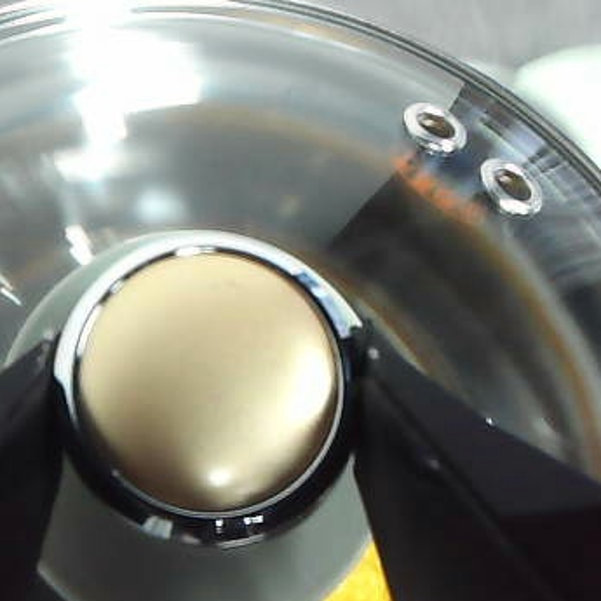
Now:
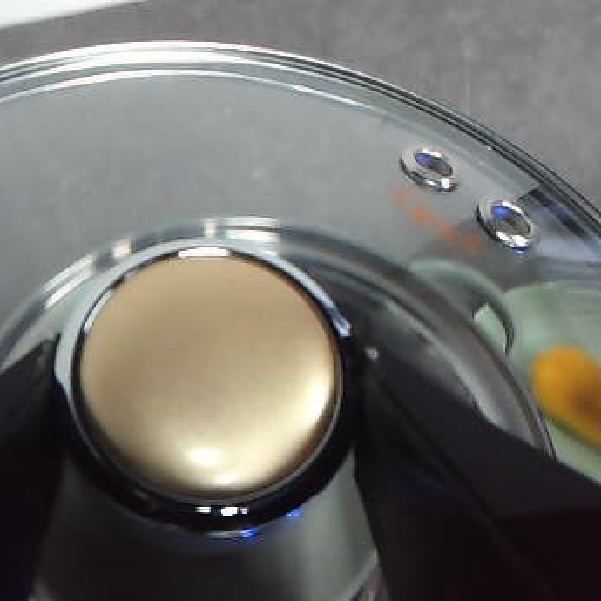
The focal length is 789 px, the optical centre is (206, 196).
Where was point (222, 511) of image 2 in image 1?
moved
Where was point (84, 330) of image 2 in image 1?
moved
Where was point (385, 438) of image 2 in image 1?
on the gripper
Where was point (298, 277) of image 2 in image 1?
moved
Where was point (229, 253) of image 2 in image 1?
moved
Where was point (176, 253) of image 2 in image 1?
moved
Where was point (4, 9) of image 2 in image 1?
out of view
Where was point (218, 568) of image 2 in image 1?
moved
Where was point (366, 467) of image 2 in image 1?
on the gripper
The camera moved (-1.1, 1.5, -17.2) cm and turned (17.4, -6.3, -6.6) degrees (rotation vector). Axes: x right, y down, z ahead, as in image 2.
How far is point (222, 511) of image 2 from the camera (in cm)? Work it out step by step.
In image 1: it moved, so can't triangulate
Depth by eye ≈ 9.6 cm
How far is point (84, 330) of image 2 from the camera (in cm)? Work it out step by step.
In image 1: it moved, so can't triangulate
Depth by eye ≈ 10.9 cm
